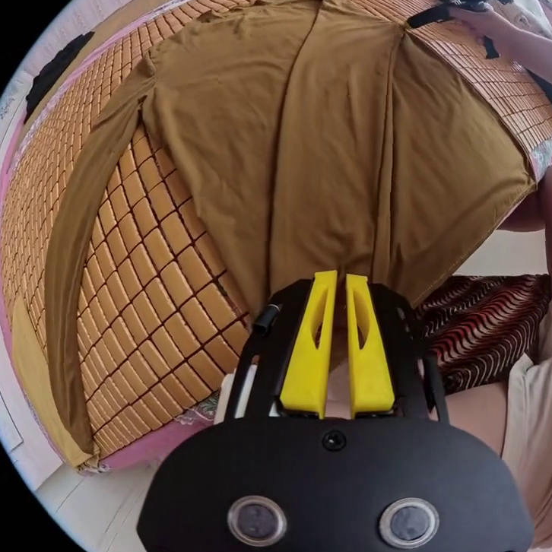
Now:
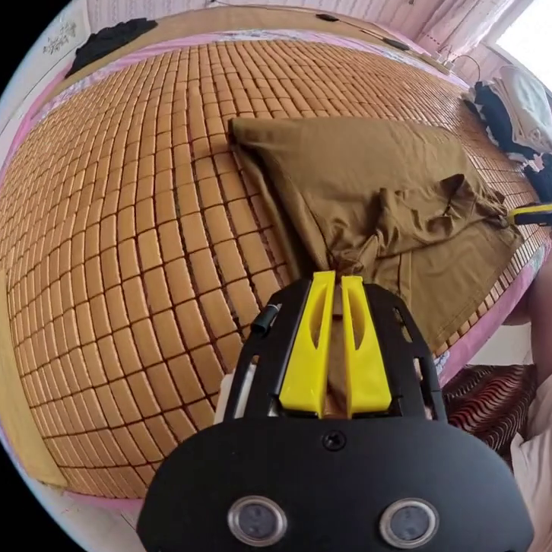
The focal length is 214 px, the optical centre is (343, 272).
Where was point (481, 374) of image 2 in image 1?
[489, 286]
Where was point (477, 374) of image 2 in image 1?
[484, 286]
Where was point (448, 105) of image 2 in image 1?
[414, 2]
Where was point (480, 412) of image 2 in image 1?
[482, 327]
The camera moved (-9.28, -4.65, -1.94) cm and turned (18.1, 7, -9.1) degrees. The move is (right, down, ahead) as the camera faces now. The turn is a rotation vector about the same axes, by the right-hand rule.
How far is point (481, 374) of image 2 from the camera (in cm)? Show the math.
Same point in image 1: (489, 286)
Lens distortion: too large to triangulate
Estimated depth ≈ 46.9 cm
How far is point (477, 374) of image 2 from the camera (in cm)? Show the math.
Same point in image 1: (484, 286)
Lens distortion: too large to triangulate
Estimated depth ≈ 48.3 cm
